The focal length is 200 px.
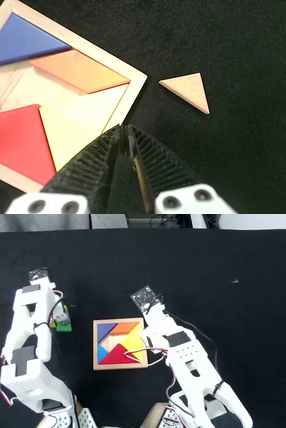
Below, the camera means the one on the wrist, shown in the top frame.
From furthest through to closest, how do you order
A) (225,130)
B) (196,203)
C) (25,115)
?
(225,130), (25,115), (196,203)

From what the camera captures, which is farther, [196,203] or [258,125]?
[258,125]

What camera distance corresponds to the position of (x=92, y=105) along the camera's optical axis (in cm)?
16.1

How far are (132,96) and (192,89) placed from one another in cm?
5.0

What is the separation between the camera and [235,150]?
6.95 inches

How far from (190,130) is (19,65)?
0.147 meters

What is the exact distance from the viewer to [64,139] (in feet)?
0.517

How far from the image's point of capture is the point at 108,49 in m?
0.169

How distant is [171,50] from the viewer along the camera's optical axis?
175 mm

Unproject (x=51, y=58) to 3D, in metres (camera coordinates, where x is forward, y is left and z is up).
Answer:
(0.158, 0.068, 0.035)

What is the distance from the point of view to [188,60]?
17.6 cm

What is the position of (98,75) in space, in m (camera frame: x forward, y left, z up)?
(0.161, 0.033, 0.022)

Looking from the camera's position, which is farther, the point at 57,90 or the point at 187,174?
the point at 57,90

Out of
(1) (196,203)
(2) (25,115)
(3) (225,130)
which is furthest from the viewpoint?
(3) (225,130)

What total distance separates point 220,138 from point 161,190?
0.368ft

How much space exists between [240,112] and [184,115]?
5.0 centimetres

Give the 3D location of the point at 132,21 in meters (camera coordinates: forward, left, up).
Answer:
(0.172, 0.006, 0.070)

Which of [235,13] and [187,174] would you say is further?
[235,13]

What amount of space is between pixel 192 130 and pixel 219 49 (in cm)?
7.6

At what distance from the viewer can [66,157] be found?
0.514 feet

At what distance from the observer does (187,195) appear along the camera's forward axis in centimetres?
7.8

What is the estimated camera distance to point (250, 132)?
17.9 cm

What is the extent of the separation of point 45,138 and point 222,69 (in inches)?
6.18
